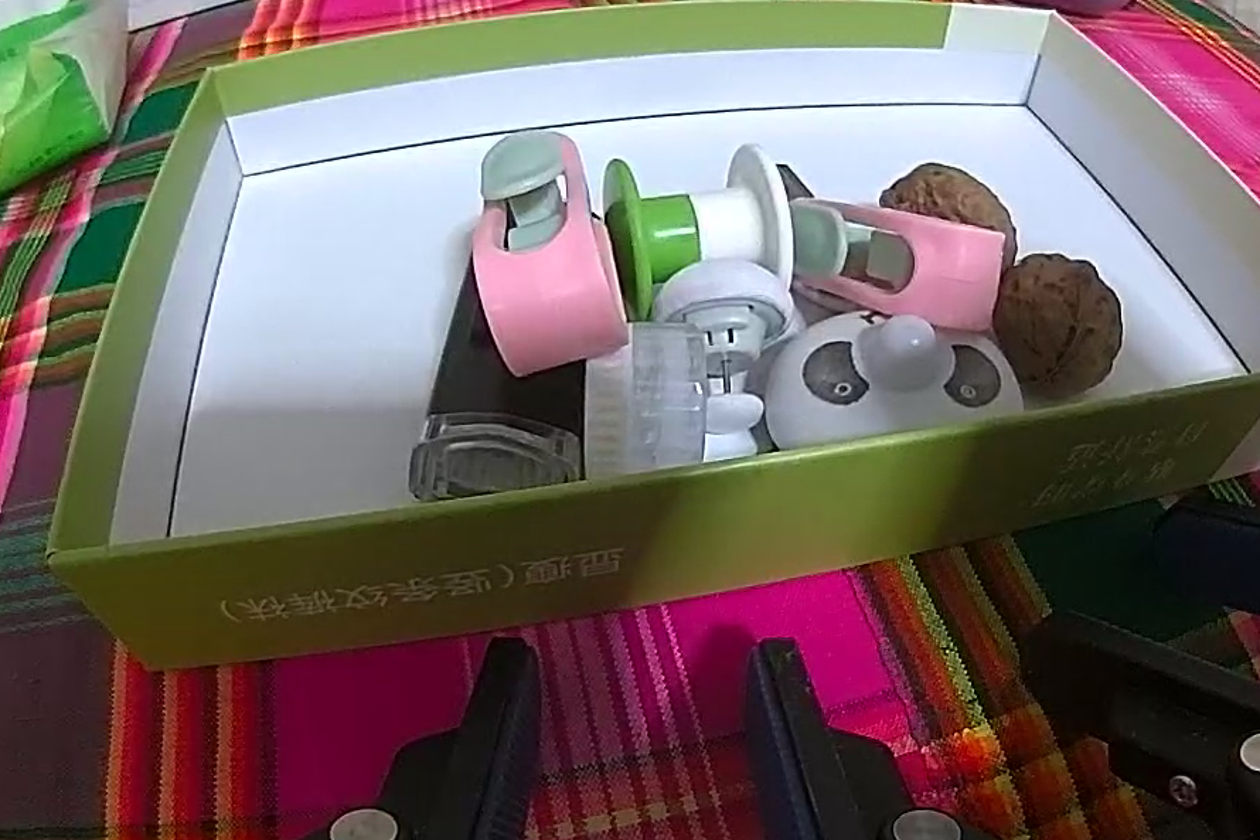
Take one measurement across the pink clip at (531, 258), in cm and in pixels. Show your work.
Actual span ~ 1.9 cm
Edges: (475, 275), (608, 236)
Span in the image = sqrt((608 - 475)**2 + (275 - 236)**2) = 139 px
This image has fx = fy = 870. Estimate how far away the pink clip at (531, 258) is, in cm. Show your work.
Distance = focal length * actual span / span in the image = 870 * 1.9 / 139 = 11.9 cm
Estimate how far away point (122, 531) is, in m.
0.12
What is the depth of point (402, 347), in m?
0.17
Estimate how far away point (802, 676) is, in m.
0.11
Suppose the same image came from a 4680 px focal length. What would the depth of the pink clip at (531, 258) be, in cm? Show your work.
Distance = focal length * actual span / span in the image = 4680 * 1.9 / 139 = 64.0 cm
